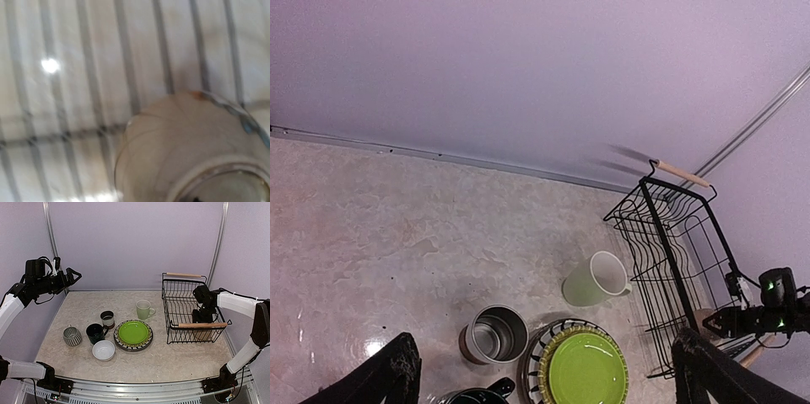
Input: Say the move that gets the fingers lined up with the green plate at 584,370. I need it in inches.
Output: Right 2.7 inches and down 13.2 inches.
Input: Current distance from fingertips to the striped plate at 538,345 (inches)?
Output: About 14.2 inches.
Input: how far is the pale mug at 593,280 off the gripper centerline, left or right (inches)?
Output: Right 3.3 inches.
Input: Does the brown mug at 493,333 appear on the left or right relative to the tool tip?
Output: Left.
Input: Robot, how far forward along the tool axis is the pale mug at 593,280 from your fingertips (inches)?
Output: About 11.6 inches.
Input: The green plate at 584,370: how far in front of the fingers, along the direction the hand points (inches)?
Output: About 7.7 inches.
